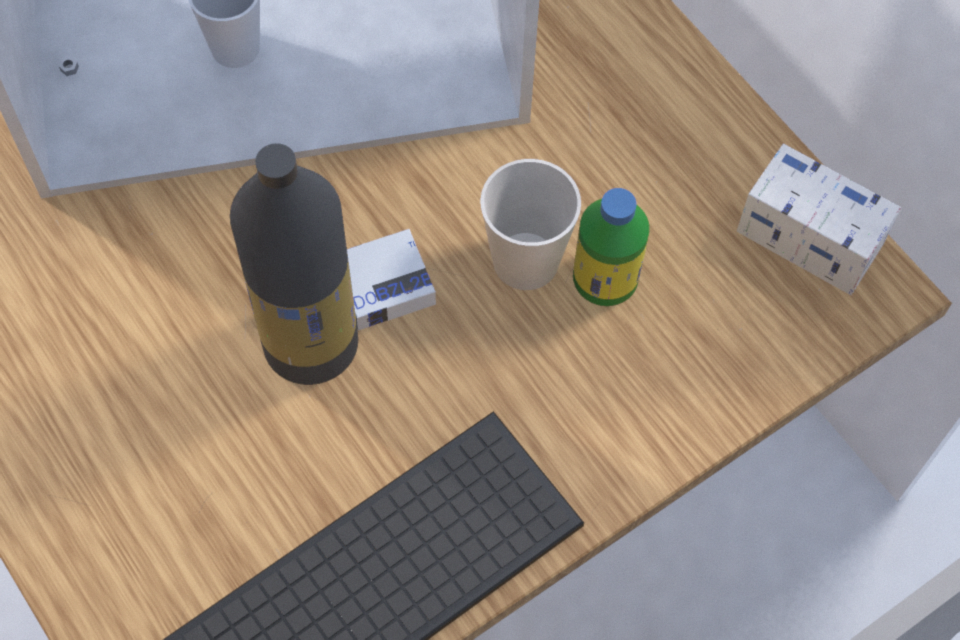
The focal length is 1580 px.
the nut at column 68, row 62 further than 0.96 metres from cam
Write 1 for yes and 0 for no.

1

Distance of the box at column 388, row 279 from the lens? In meters, please.

1.45 metres.

How far does the cup at column 529, row 217 lie from the point of view of this shot? In meters, please.

1.48 metres.

